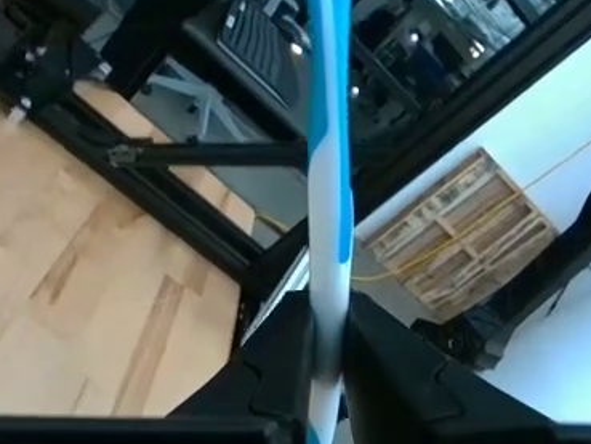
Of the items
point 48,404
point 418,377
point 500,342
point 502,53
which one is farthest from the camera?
point 500,342

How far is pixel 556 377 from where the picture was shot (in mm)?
2974

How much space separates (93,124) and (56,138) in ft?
0.154

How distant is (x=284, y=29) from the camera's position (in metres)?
1.382

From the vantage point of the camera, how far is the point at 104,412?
1.210ft

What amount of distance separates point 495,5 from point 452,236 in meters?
1.447

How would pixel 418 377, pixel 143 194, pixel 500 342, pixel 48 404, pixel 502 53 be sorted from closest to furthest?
pixel 418 377 → pixel 48 404 → pixel 502 53 → pixel 143 194 → pixel 500 342

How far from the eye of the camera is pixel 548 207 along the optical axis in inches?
121.50

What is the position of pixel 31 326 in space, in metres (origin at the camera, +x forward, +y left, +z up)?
(0.367, 0.193, -0.076)

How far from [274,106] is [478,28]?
271.2cm

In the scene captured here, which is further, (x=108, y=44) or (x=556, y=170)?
(x=556, y=170)

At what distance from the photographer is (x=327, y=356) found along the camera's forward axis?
0.326 ft

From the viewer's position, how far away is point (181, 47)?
0.905 metres

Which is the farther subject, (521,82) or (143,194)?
(143,194)

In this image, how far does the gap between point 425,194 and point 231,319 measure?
9.813 feet

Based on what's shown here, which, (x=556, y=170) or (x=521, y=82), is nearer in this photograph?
(x=521, y=82)

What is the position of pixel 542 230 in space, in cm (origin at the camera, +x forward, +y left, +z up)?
(335.1, -156.4, -5.1)

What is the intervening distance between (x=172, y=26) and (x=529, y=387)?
9.689ft

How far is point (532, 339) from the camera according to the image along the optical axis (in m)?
3.198

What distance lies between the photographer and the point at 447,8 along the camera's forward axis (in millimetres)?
3196

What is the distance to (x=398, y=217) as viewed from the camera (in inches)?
137.19

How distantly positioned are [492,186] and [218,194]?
115.53 inches

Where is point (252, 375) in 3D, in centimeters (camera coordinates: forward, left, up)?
(6.8, 0.6, -2.0)
